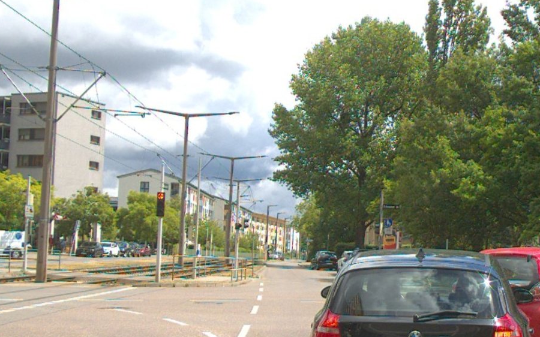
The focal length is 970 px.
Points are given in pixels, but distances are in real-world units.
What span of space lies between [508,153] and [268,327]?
94.4 feet

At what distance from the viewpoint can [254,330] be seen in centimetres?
1636

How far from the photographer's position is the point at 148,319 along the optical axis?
726 inches

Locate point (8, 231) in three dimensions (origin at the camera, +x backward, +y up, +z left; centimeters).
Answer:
(-7197, -436, 1872)

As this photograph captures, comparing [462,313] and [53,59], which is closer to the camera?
[462,313]

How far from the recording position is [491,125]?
150ft

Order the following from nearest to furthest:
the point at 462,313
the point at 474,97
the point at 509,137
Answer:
the point at 462,313
the point at 509,137
the point at 474,97

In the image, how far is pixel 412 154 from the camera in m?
53.3

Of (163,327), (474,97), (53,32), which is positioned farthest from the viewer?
(474,97)

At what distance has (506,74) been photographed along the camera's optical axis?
1918 inches

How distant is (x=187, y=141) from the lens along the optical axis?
6393cm

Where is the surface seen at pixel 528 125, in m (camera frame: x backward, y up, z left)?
(-45.00, 2.00, -12.17)

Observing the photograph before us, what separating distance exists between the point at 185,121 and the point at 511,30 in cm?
2229

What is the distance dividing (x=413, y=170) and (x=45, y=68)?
23.0 m

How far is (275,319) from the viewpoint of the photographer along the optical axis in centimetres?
1925

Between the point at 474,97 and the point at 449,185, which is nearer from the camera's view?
the point at 449,185

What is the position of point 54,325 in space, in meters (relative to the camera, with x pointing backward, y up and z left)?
(-17.01, -2.58, 3.69)

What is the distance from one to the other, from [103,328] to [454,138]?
113 feet

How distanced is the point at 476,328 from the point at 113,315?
14.2 meters

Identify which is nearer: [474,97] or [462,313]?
[462,313]

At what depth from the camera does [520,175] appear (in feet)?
144

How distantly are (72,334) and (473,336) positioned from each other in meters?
10.1

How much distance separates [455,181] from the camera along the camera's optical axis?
4574cm
